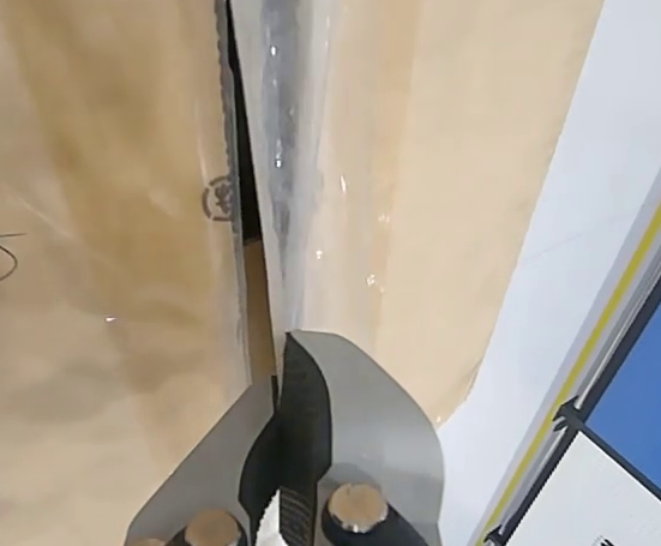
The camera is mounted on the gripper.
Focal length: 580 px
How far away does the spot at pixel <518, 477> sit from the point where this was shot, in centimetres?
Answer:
327.6 cm
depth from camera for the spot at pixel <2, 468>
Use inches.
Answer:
5.1 in
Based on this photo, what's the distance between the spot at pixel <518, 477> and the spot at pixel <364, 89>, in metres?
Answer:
3.551 m
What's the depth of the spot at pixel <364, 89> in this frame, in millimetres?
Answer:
127 mm
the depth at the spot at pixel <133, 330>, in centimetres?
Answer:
12.8 cm
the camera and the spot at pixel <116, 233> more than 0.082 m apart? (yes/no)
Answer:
yes
